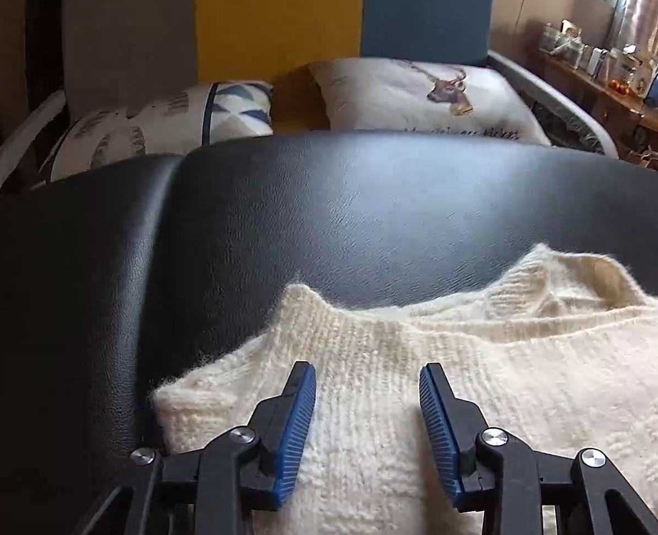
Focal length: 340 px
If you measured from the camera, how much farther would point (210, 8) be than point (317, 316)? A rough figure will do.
approx. 16 inches
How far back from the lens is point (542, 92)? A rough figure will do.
approx. 24 inches
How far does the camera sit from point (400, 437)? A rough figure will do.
approx. 4 inches
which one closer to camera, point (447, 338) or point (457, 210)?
point (447, 338)
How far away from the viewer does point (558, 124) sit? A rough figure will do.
approx. 24 inches
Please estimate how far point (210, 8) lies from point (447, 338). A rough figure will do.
approx. 32 inches
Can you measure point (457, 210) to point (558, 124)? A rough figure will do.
approx. 25 inches
